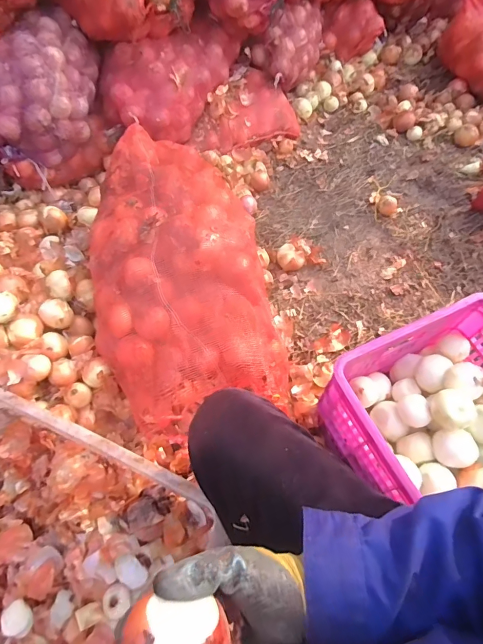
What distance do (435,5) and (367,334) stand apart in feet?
5.332

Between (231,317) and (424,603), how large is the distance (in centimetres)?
59.5

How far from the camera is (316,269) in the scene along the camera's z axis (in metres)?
1.121

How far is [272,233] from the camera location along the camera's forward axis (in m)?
1.202

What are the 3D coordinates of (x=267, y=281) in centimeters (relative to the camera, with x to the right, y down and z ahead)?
(6.9, -11.0, 105.6)

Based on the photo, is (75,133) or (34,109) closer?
(34,109)

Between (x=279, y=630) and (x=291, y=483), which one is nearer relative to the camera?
(x=279, y=630)

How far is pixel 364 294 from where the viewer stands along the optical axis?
1061mm

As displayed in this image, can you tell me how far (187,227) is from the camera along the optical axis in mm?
875

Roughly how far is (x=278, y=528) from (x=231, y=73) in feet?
4.713

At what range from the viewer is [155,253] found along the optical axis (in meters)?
0.885

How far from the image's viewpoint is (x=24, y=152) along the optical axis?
3.734ft

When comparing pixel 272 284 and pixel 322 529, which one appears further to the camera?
pixel 272 284

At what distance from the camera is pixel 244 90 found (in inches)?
52.57

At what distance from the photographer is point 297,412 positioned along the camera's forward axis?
87.7cm

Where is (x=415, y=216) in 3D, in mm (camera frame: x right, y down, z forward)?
(542, -327, 1212)

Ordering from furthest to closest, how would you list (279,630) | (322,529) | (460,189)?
(460,189) → (322,529) → (279,630)

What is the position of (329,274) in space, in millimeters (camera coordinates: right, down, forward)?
(250, -135, 1106)

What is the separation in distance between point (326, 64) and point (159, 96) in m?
0.747

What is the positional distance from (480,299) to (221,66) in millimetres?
1087

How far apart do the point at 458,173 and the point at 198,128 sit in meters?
0.897

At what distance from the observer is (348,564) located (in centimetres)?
32.5

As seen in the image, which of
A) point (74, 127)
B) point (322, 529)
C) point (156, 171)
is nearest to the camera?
point (322, 529)
